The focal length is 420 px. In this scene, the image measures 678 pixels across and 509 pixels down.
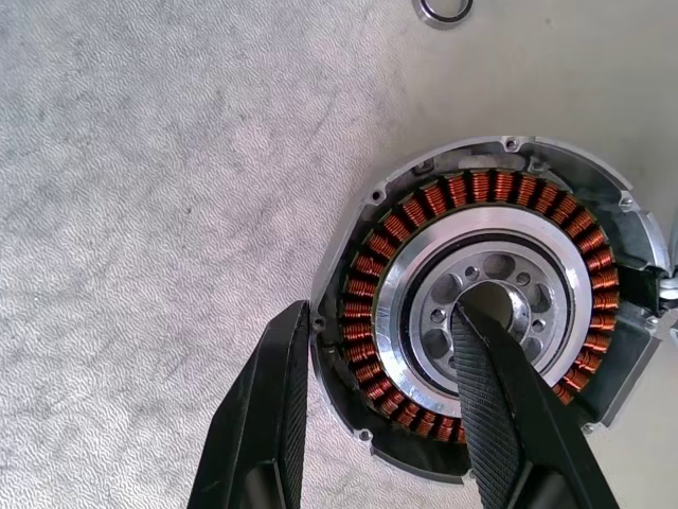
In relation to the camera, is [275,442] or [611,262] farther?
[611,262]

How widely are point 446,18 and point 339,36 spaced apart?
34 mm

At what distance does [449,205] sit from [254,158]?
5.5 centimetres

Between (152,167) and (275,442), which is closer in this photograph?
(275,442)

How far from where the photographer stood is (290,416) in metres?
0.067

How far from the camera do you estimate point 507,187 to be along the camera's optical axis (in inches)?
3.90

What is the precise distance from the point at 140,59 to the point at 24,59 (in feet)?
0.084

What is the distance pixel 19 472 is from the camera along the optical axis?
0.351 feet

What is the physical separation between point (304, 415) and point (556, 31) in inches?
5.71

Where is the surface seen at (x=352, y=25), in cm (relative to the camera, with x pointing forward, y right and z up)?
(12.4, 0.6, 6.7)

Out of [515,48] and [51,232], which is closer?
[51,232]

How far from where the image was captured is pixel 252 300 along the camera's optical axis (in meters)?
0.120

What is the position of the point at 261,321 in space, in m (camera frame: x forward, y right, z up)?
(0.121, -0.020, -0.020)

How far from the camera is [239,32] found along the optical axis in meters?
0.115

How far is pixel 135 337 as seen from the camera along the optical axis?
0.370 feet

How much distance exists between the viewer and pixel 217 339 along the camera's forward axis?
119 mm

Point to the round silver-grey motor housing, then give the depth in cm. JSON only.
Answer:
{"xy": [492, 294], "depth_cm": 10.8}

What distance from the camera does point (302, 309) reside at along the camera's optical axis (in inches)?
3.62
